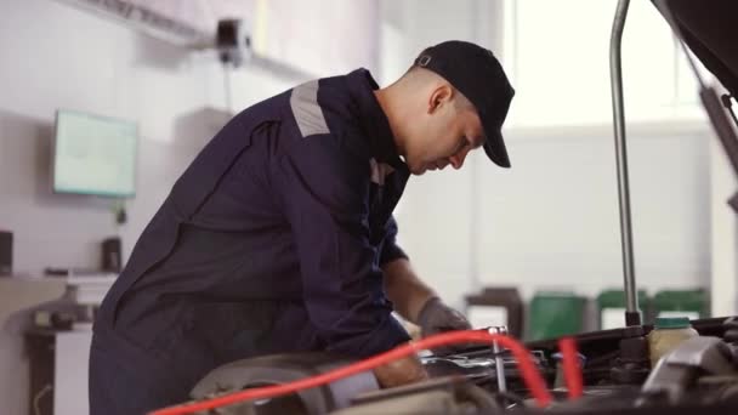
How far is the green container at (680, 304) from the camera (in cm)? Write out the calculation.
Opposite edges: (651, 303), (709, 302)
Actual size ≈ 36.5 cm
Apparent size = √((709 - 651)² + (303 - 302)²) = 58 px
Focal length ≈ 910 px
Distance from the camera = focal length × actual size / apparent size = 910 × 36.5 / 58 = 572.7 cm
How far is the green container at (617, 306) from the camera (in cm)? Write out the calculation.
Opposite edges: (597, 308), (650, 308)
Actual size ≈ 34.3 cm
Apparent size = 650 - 597 = 53 px
Distance from the camera = focal length × actual size / apparent size = 910 × 34.3 / 53 = 588.9 cm
